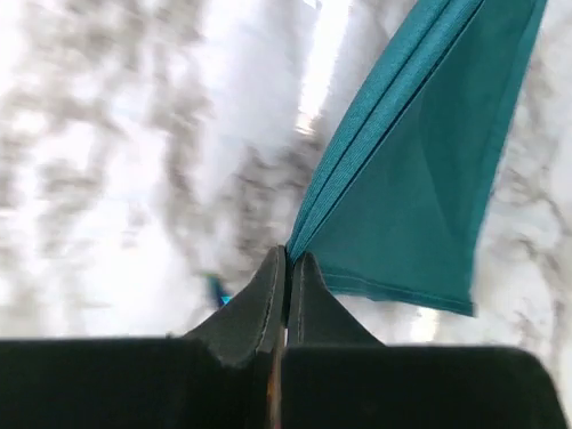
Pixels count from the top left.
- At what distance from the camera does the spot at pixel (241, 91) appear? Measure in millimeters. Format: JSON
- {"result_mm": 318}
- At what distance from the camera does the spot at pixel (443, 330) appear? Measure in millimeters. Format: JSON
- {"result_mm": 318}
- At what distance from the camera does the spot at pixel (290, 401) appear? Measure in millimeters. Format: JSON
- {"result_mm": 33}
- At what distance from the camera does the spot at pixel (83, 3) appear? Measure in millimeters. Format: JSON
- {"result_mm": 320}
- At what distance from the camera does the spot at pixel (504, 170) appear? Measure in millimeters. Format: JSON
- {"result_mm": 315}
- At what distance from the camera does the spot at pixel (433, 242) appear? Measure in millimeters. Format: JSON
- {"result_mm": 313}
